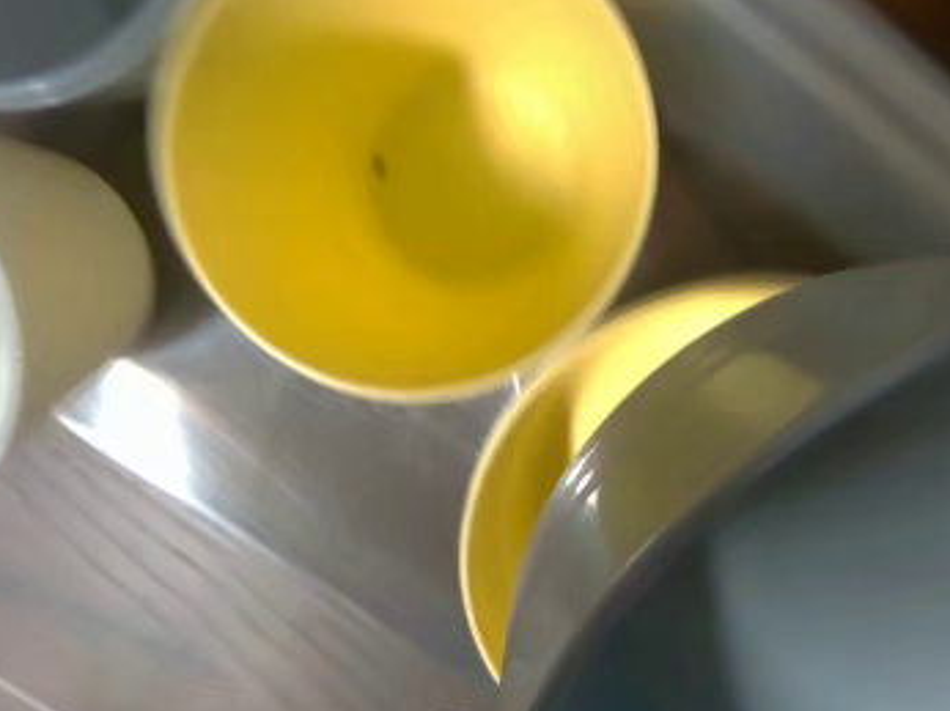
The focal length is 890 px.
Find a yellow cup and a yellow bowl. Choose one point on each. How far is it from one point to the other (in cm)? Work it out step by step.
Yellow cup: pixel (404, 138), depth ~ 21.4 cm
Yellow bowl: pixel (545, 426), depth ~ 19.3 cm
Gap in the image plane ~ 7.7 cm
Depth gap = 21.4 - 19.3 = 2.1 cm
Total distance = sqrt(gap in the image plane**2 + depth gap**2) = sqrt(7.7**2 + 2.1**2) = 8.0 cm
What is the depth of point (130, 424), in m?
0.249
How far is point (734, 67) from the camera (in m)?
0.210
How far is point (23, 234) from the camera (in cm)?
15.9
